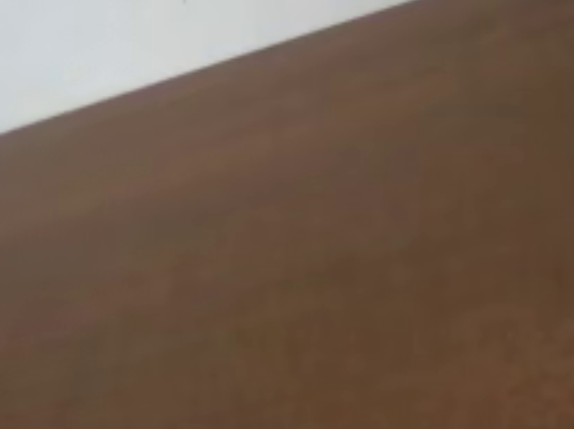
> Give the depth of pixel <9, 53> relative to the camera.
roughly 62.6 centimeters
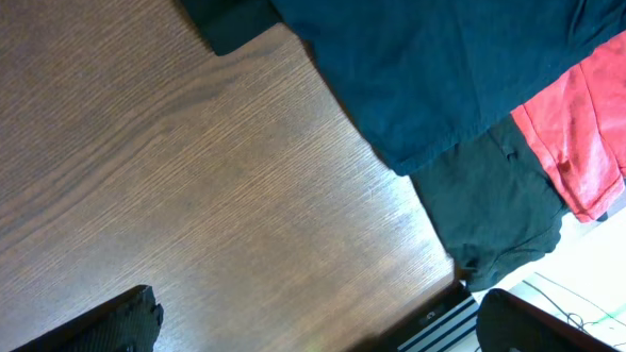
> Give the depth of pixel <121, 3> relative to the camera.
roughly 22.4 centimeters
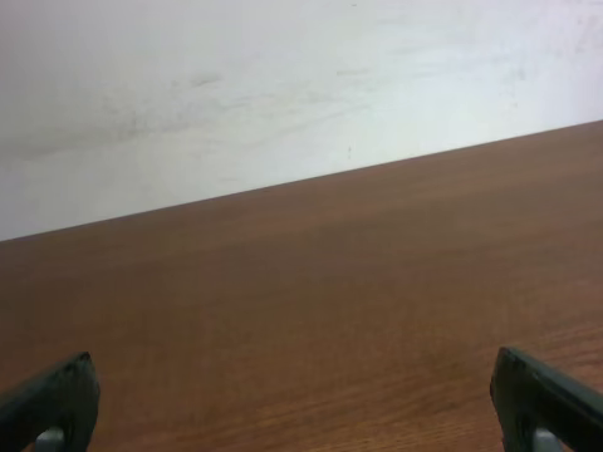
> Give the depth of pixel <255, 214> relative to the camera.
roughly 56.1 centimeters
